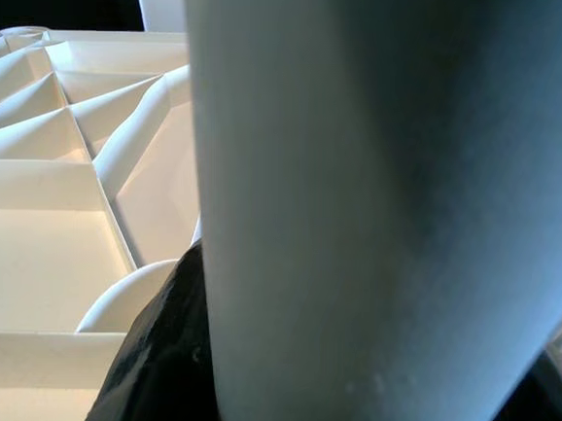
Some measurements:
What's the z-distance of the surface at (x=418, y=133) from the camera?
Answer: 4.4 cm.
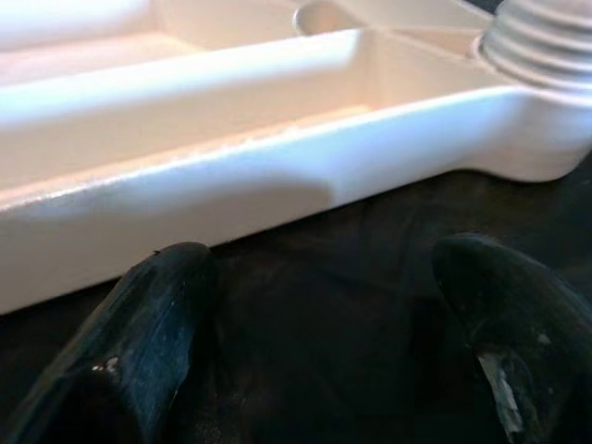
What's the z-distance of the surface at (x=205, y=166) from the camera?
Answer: 9.1 cm.
